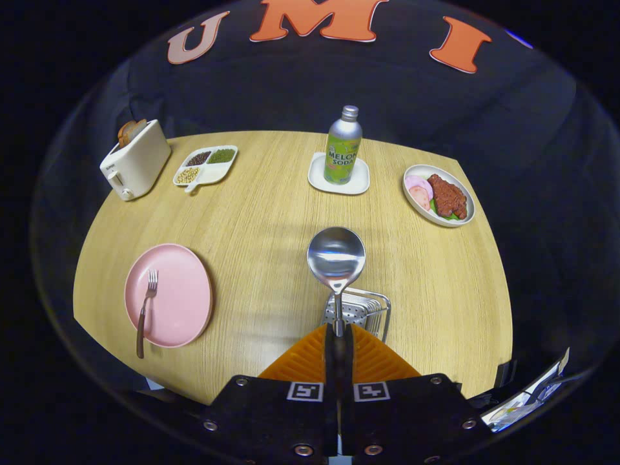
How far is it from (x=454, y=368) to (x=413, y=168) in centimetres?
51.5

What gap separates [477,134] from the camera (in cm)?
47.4

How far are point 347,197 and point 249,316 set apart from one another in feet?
1.047

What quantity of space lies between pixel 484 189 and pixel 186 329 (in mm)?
976

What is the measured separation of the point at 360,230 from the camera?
38.6 cm

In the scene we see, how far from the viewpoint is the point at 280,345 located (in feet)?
0.915

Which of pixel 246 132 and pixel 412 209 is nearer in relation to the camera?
pixel 412 209

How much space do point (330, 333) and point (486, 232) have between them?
482 mm

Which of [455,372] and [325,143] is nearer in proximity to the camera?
[455,372]

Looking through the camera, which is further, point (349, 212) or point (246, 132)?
point (246, 132)

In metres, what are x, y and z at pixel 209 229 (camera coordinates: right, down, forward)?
(-0.204, -0.008, 0.395)

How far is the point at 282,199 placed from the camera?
435mm

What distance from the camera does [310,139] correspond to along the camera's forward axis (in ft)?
1.871

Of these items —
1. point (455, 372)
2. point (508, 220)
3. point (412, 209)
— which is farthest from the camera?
point (508, 220)

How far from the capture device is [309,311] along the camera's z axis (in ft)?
1.013

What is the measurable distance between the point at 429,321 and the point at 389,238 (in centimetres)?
19.0

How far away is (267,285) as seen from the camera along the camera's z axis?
0.334 metres

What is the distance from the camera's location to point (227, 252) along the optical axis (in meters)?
0.368

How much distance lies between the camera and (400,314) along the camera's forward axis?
0.297m

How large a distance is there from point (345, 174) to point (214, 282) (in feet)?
1.142

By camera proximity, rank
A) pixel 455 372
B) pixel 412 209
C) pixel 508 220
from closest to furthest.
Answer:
pixel 455 372
pixel 412 209
pixel 508 220

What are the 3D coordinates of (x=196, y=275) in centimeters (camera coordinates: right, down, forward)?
(-20.1, 8.2, 32.4)

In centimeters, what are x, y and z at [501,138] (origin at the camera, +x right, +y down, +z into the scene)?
(60.5, -37.5, 40.5)
